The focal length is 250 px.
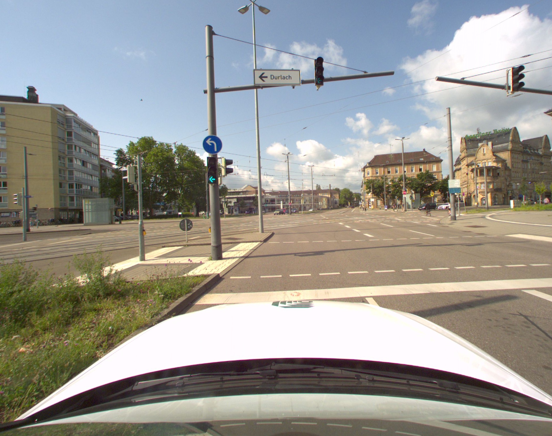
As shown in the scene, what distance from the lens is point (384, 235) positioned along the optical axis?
1342 cm

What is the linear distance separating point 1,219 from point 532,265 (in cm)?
7087

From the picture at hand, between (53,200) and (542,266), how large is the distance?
6635 centimetres

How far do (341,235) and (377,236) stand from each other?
6.25ft

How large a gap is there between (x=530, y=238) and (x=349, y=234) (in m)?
8.17

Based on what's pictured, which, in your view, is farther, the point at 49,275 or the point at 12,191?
the point at 12,191

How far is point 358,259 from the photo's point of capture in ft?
24.5

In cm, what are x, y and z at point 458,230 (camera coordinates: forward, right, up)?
(1550, 1169, -76)

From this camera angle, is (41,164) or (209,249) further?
(41,164)

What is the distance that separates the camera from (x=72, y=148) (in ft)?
179

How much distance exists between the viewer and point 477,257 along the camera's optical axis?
7259 millimetres

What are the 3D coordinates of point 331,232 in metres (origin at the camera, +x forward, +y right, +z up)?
(15.89, 3.58, -0.91)

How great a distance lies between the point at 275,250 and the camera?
30.7 ft

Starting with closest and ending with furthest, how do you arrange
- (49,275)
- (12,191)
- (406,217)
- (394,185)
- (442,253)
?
(49,275)
(442,253)
(406,217)
(12,191)
(394,185)

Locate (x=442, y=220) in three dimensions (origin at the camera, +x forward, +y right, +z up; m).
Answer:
(22.42, 15.44, -0.28)

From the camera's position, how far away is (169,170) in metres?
58.3

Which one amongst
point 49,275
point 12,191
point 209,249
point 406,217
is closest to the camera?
point 49,275

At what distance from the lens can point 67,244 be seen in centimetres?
1505

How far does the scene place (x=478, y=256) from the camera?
291 inches

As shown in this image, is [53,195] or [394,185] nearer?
[53,195]

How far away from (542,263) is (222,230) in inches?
712

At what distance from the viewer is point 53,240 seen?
17.9m

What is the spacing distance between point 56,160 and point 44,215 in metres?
10.7
